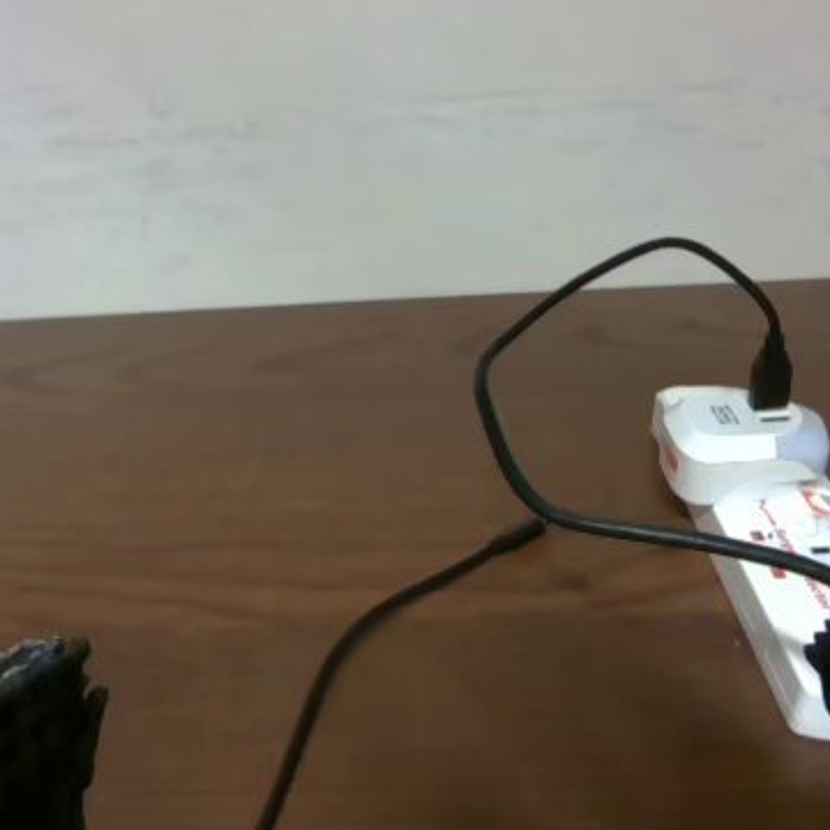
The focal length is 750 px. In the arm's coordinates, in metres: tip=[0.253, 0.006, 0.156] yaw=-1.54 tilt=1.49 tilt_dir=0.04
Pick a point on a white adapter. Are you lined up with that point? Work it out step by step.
White adapter: pixel (745, 457)
Where the gripper would land if lowered vertically: below the picture
Offset right in the picture ≈ 0.134 m
Offset up in the picture ≈ 0.212 m
Picture right, in the arm's axes = (cos(yaw), sin(yaw)) = (cos(-1.54), sin(-1.54)) = (0.031, -1.000)
Picture up, in the arm's axes = (-sin(yaw), cos(yaw)) = (1.000, 0.031)
Move = offset right × picture right + offset up × picture up = 0.134 × (0.031, -1.000) + 0.212 × (1.000, 0.031) = (0.216, -0.127) m
Goal = tip + move = (0.253, 0.006) + (0.216, -0.127) = (0.469, -0.121) m
Length of the move = √(0.216² + (-0.127)²) = 0.251 m
Lined up (within 0.02 m)? 0.251 ≥ 0.02, so no
